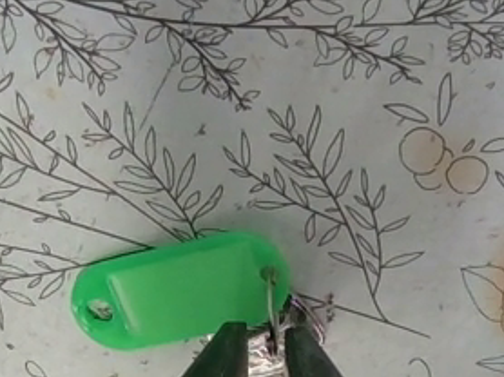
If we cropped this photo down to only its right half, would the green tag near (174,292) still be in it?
No.

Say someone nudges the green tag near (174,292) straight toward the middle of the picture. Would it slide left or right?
Right.

